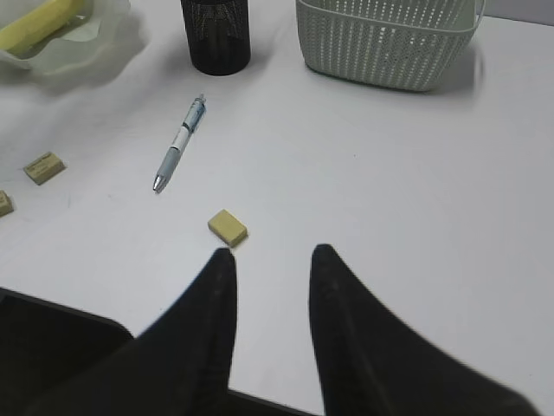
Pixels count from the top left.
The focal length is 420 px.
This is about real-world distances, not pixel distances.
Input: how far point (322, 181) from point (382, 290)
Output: 5.0 inches
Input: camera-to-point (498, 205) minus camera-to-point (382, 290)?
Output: 2.2 inches
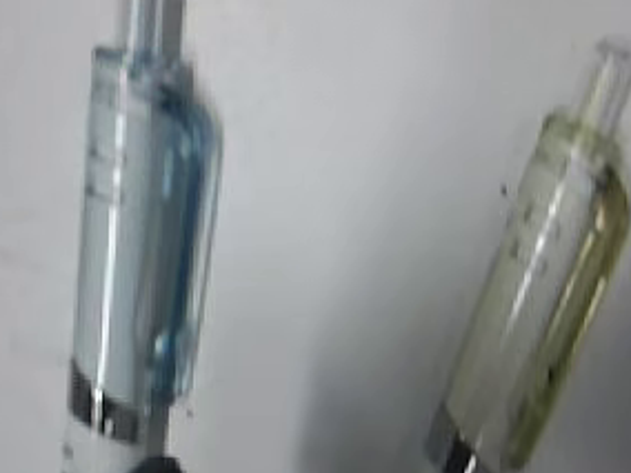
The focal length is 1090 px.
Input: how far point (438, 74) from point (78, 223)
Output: 2.2 inches
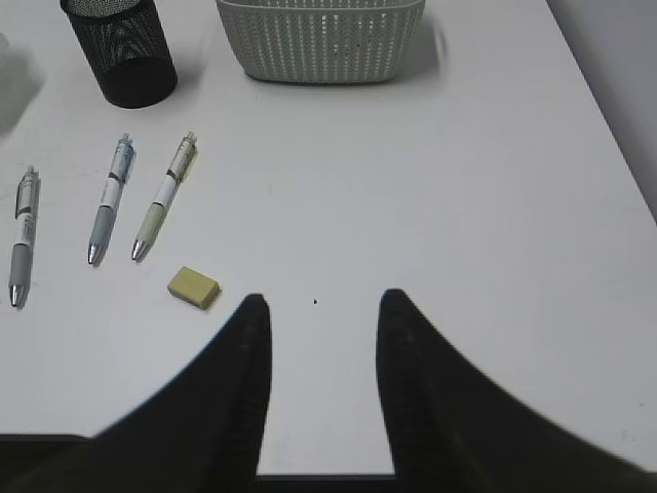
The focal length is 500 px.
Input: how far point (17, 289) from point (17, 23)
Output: 15.6 inches
